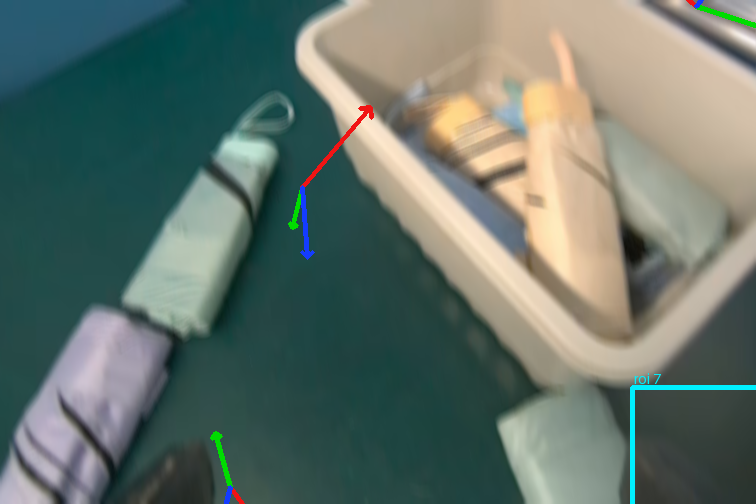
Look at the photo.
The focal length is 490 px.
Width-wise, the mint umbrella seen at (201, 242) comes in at 6.5 centimetres.
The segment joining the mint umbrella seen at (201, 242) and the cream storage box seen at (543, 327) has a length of 27.5 centimetres.
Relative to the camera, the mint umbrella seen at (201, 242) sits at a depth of 38.8 centimetres.
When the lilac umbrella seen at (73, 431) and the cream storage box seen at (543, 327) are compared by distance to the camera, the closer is the cream storage box.
